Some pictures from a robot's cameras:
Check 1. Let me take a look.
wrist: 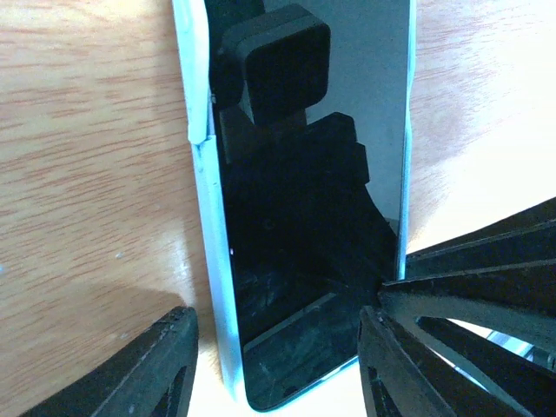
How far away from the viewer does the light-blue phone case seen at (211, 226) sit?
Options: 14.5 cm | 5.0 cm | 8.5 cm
8.5 cm
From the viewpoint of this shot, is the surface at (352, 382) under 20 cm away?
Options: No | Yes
Yes
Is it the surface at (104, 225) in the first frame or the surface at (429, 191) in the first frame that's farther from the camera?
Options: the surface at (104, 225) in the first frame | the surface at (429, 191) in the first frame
the surface at (429, 191) in the first frame
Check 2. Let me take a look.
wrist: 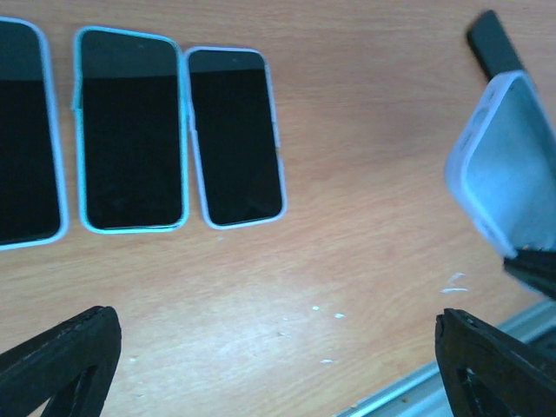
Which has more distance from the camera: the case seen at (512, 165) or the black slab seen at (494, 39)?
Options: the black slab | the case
the black slab
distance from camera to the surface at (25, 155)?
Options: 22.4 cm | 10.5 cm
22.4 cm
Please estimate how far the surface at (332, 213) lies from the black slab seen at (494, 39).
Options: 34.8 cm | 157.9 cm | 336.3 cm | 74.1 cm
34.8 cm
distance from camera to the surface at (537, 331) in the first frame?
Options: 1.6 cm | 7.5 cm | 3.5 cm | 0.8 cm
7.5 cm
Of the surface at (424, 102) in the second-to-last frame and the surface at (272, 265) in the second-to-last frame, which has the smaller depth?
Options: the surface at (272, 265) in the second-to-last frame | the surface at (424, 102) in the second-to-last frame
the surface at (272, 265) in the second-to-last frame
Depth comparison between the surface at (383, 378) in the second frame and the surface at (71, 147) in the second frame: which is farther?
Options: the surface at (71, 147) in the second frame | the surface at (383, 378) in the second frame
the surface at (383, 378) in the second frame
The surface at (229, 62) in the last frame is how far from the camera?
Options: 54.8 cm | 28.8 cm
28.8 cm
